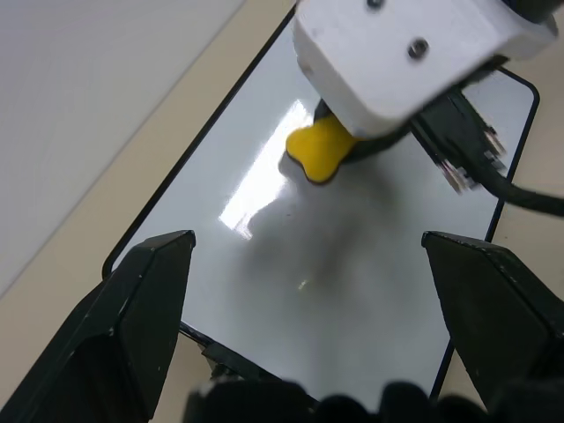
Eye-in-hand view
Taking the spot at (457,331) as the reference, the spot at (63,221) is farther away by 6.8 inches.
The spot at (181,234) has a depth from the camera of 3.6 inches.
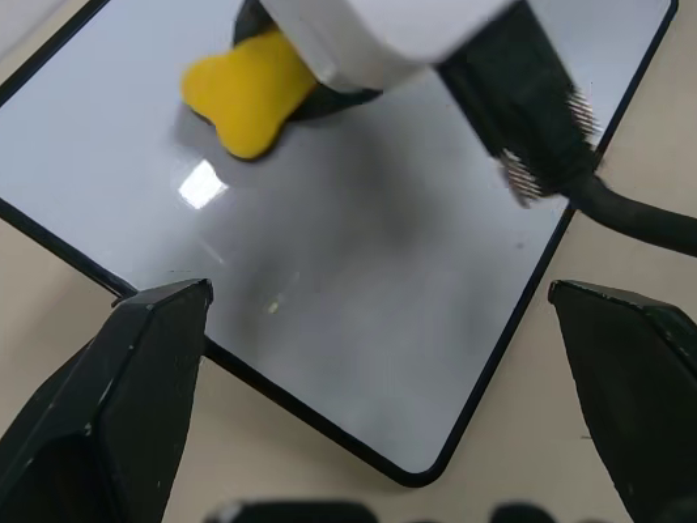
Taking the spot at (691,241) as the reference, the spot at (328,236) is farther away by 2.7 inches.
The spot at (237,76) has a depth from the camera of 5.9 inches.
